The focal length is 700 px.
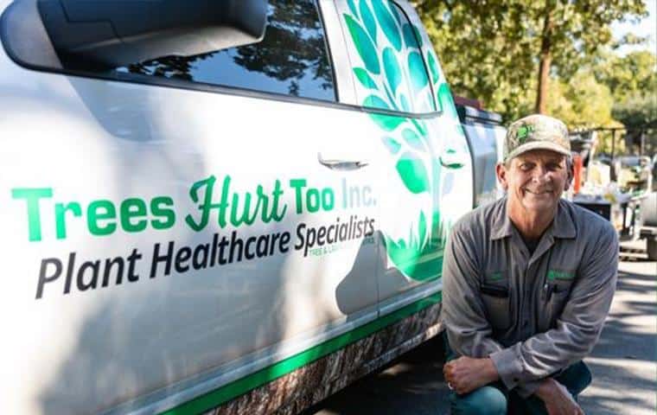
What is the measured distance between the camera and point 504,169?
7.89ft

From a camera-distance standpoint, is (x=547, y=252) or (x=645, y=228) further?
(x=645, y=228)

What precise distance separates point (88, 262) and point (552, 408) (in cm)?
154

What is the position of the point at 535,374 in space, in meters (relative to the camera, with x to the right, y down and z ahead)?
(0.66, 0.53, 2.23)

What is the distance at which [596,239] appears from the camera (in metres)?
2.29

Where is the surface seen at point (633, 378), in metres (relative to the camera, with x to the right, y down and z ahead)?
(1.75, 0.98, 4.02)

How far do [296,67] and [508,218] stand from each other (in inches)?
34.7

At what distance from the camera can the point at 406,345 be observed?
10.2 ft

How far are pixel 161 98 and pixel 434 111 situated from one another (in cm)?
197

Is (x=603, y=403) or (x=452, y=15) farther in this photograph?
(x=452, y=15)

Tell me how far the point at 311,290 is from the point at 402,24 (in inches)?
67.3

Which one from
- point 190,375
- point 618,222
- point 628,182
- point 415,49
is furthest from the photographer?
point 628,182

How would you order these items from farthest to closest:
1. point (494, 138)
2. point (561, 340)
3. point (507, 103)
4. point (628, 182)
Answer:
point (507, 103), point (628, 182), point (494, 138), point (561, 340)

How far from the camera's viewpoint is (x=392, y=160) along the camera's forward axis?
275 cm

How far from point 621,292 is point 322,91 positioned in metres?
4.97

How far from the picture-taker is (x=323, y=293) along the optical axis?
92.1 inches

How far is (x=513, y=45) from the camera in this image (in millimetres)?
14930

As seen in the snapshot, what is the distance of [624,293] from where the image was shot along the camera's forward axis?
640 cm

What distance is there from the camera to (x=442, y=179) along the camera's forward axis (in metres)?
3.24

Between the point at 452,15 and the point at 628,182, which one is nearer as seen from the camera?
the point at 628,182

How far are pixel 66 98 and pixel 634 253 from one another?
8761 millimetres

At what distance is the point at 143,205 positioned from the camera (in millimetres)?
1606

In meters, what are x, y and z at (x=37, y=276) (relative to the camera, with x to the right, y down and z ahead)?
(-0.57, 0.13, 1.37)
